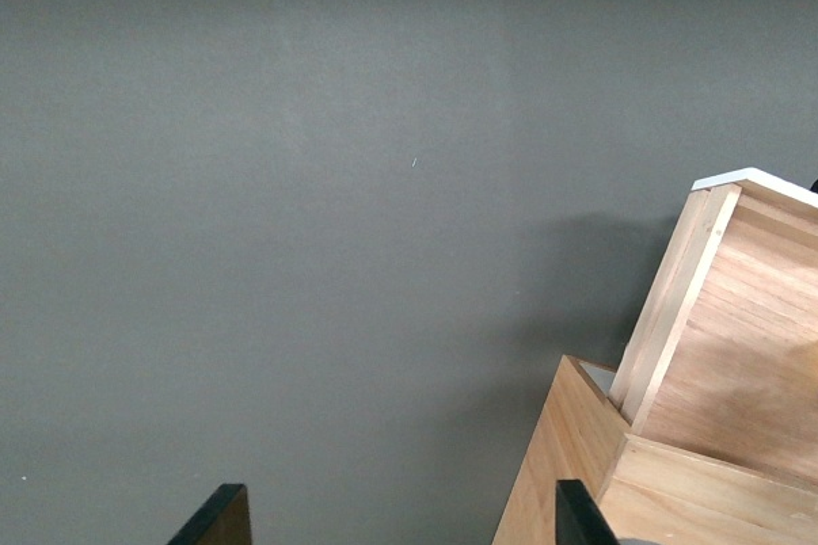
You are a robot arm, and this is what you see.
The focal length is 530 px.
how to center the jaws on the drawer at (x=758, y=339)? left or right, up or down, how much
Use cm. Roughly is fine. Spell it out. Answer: Right: twenty-eight centimetres, up: two centimetres.
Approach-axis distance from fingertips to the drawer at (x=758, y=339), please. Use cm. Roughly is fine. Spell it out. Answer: Twenty-nine centimetres.
